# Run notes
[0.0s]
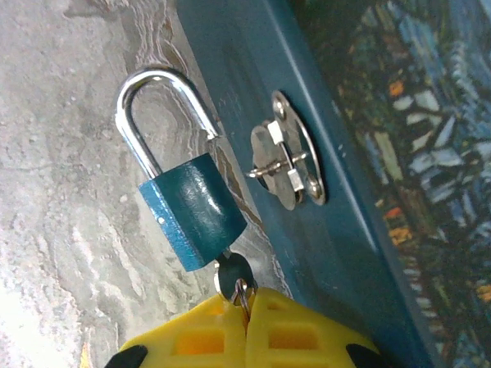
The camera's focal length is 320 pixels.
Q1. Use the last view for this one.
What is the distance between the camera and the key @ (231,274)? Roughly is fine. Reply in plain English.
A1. Relative to the camera, the key @ (231,274) sits at a depth of 9 centimetres.

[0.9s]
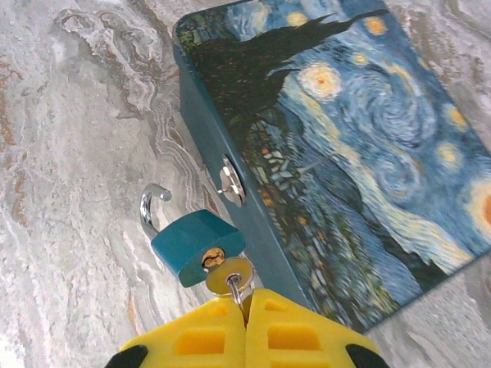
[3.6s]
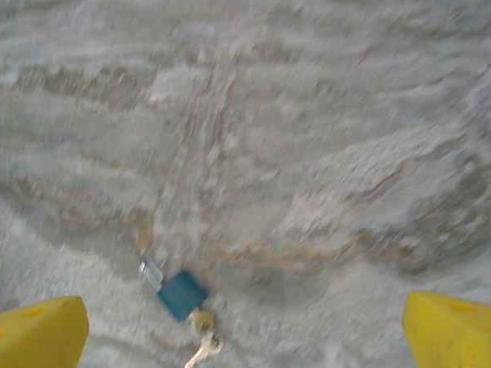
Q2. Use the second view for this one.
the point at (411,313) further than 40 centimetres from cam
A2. no

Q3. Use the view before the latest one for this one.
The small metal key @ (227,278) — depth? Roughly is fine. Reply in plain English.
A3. The distance between the camera and the small metal key @ (227,278) comes out to 9 centimetres.

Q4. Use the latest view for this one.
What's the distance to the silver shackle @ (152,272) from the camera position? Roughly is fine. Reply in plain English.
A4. The range from the camera to the silver shackle @ (152,272) is 22 centimetres.

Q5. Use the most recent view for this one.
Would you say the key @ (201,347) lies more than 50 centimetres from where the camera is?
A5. no

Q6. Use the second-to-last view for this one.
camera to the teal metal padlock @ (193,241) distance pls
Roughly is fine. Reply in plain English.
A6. The camera depth at the teal metal padlock @ (193,241) is 10 centimetres.

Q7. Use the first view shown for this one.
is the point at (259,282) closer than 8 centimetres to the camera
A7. no

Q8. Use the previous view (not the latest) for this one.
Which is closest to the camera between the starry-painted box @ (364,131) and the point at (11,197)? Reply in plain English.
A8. In the comparison between the starry-painted box @ (364,131) and the point at (11,197), the closer to the camera is the starry-painted box @ (364,131).

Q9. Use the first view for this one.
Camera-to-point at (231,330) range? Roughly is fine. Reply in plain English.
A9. From where the picture was taken, the point at (231,330) is about 7 centimetres away.

